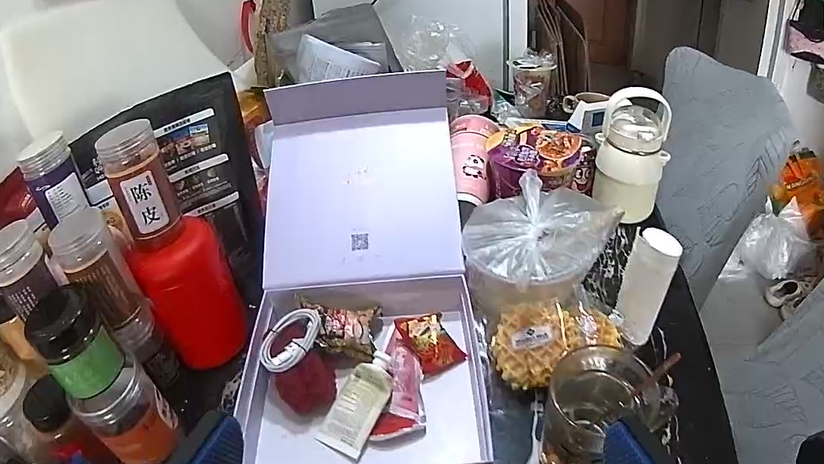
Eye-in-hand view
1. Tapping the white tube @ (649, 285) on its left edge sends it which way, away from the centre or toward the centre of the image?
away from the centre
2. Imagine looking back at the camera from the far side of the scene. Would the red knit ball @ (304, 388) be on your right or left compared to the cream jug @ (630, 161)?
right
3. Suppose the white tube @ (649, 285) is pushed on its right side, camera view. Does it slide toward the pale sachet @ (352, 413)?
yes
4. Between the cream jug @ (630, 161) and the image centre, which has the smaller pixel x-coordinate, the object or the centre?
the centre
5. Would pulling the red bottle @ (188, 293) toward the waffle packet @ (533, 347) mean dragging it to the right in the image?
yes
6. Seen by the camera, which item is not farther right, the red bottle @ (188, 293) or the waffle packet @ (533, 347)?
the red bottle
